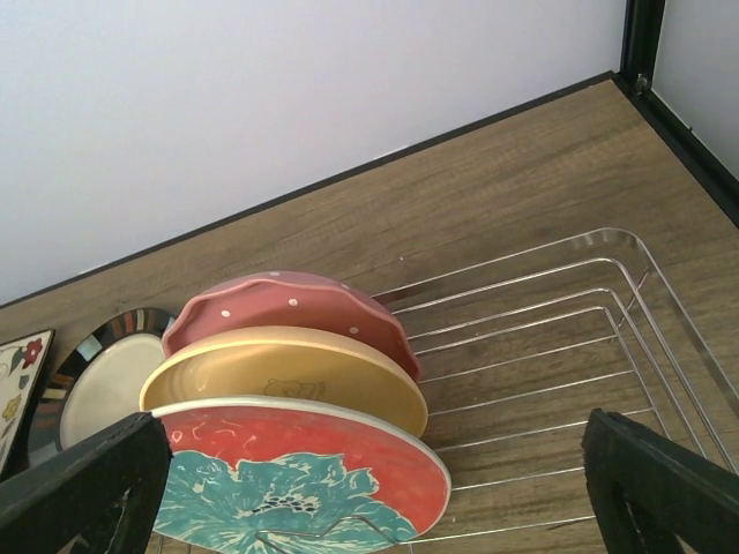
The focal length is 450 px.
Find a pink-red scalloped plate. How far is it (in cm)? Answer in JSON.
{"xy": [291, 299], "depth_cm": 31.0}
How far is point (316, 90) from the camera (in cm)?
55.7
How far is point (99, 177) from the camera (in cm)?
61.5
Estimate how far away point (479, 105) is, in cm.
60.1
